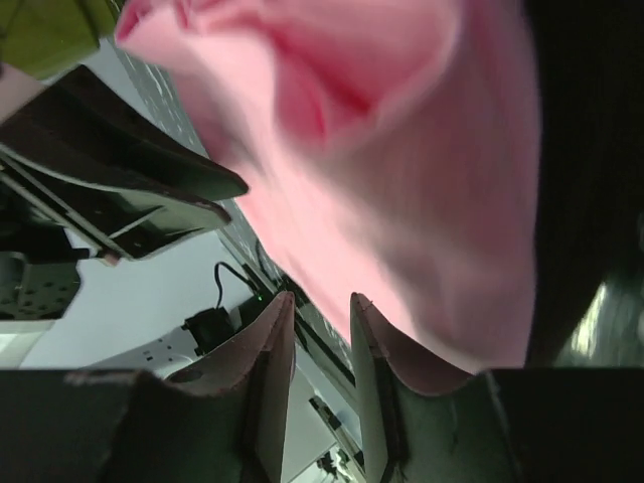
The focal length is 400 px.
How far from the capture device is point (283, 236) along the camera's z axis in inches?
10.26

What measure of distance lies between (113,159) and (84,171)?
0.099ft

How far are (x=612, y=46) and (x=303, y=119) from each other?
108mm

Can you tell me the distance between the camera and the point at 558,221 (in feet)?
0.28

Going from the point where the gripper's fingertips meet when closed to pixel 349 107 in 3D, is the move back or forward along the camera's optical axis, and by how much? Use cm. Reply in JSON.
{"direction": "back", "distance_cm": 1.9}

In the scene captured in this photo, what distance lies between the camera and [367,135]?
12.2 cm

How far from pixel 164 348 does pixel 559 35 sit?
0.59 meters

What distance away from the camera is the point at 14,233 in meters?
0.30

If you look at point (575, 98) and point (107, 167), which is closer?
point (575, 98)

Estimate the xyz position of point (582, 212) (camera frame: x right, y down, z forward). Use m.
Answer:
(0.052, -0.007, 0.079)

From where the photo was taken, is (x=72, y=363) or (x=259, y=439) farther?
(x=72, y=363)

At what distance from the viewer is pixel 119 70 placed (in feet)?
2.11

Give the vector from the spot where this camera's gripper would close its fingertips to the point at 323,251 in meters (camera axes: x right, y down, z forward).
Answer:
(0.000, -0.017, 0.067)

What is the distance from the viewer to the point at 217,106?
21.8 cm

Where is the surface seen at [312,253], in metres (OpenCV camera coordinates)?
(-0.008, 0.004, 0.233)

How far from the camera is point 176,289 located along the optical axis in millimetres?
912

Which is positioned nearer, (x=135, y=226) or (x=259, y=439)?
(x=259, y=439)

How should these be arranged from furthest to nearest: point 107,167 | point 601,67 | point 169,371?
1. point 169,371
2. point 107,167
3. point 601,67

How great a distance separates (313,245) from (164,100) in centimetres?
34.1

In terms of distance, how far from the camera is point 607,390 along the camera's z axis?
1.28 inches

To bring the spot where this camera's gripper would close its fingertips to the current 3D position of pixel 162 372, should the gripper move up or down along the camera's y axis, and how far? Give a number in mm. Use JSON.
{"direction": "down", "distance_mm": 155}

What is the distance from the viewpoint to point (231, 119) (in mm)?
218

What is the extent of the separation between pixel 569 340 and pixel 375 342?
0.05 m

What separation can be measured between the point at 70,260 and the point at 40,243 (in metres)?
0.03

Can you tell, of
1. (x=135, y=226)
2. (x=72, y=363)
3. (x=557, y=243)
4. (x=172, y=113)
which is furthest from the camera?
(x=72, y=363)

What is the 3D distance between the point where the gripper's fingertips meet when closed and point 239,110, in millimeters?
113

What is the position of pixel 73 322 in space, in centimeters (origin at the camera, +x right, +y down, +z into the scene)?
(-51.8, 15.8, 80.2)
